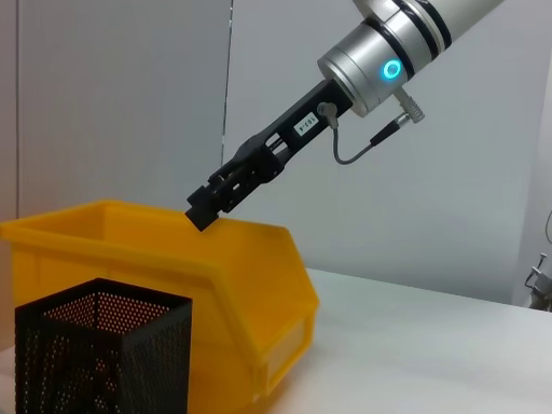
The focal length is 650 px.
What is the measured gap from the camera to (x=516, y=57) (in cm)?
80.3

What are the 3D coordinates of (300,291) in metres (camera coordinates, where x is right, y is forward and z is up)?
(0.021, 0.555, -0.072)

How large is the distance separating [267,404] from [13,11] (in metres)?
0.36

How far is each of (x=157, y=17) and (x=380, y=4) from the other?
31.0 cm

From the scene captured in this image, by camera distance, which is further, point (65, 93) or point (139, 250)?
point (65, 93)

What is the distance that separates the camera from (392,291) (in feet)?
2.65

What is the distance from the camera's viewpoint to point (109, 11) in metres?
0.63

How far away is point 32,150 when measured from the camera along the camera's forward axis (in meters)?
0.56

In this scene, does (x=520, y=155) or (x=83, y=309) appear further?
(x=520, y=155)

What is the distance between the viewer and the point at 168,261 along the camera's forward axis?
0.44m

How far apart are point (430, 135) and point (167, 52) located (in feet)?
1.13

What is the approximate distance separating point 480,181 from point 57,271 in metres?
0.56

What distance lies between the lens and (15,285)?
1.631ft

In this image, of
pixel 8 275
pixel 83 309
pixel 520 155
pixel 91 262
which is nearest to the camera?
pixel 83 309

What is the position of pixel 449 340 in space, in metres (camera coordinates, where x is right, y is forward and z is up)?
(0.173, 0.665, -0.134)

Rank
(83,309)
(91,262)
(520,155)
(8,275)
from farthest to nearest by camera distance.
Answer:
(520,155), (8,275), (91,262), (83,309)

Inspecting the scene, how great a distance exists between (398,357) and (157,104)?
376mm

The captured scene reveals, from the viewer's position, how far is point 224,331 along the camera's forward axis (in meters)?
0.44

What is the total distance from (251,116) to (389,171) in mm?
201

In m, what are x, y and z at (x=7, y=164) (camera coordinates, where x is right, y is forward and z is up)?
(-0.218, 0.530, 0.035)

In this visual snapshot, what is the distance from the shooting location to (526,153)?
0.82m

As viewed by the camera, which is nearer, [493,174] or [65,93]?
[65,93]

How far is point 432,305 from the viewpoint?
2.521ft
